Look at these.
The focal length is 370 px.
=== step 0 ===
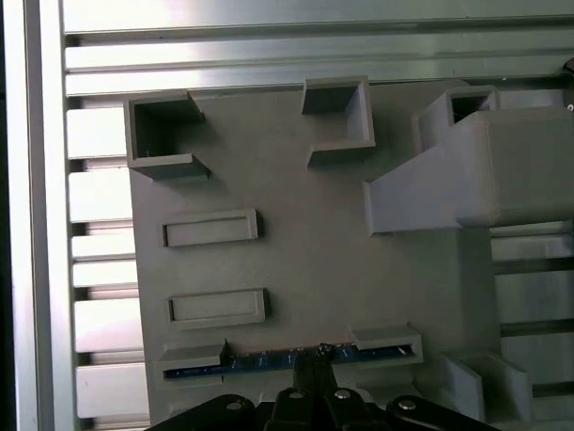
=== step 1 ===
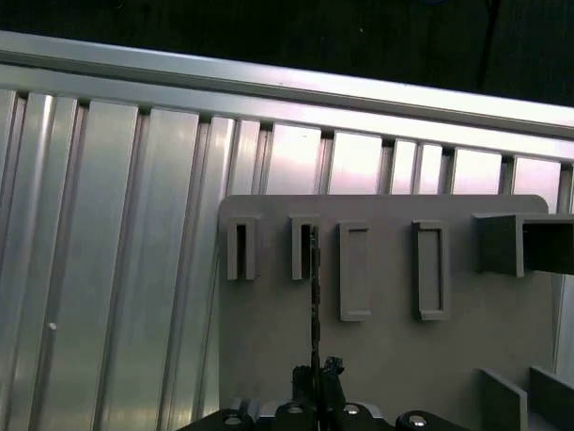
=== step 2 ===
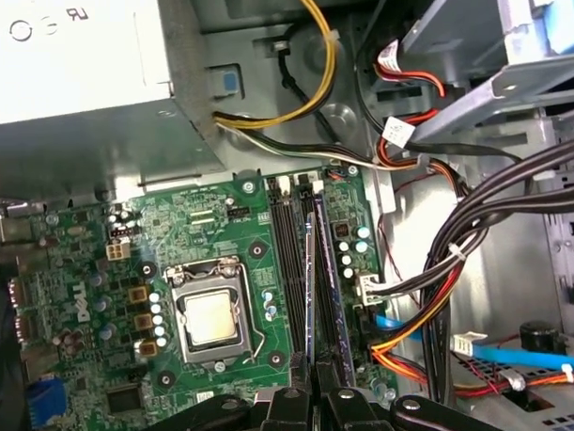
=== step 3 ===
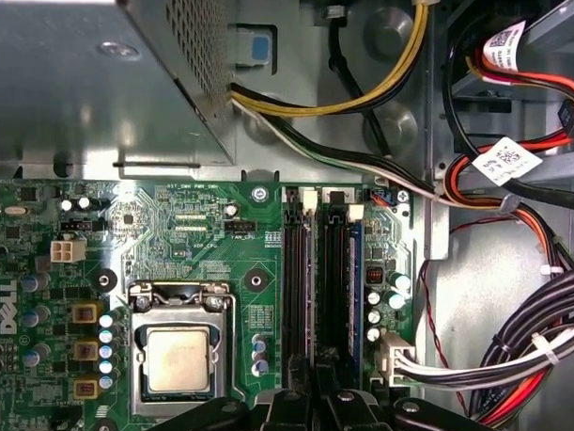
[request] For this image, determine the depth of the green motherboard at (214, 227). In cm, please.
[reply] 18.6 cm
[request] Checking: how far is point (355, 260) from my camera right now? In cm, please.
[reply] 16.9 cm
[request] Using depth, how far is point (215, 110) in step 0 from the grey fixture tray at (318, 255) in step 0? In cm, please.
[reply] 10.7 cm
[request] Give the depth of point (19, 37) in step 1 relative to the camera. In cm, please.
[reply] 23.4 cm
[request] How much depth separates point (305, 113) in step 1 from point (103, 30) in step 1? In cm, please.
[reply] 82.6 cm
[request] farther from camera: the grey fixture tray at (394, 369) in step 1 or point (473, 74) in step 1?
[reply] point (473, 74) in step 1
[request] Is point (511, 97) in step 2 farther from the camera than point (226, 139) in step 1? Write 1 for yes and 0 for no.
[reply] 0
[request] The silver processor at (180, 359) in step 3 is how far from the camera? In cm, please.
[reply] 17.9 cm
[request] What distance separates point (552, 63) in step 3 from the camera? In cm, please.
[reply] 15.1 cm
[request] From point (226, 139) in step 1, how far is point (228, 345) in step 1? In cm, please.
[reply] 12.7 cm
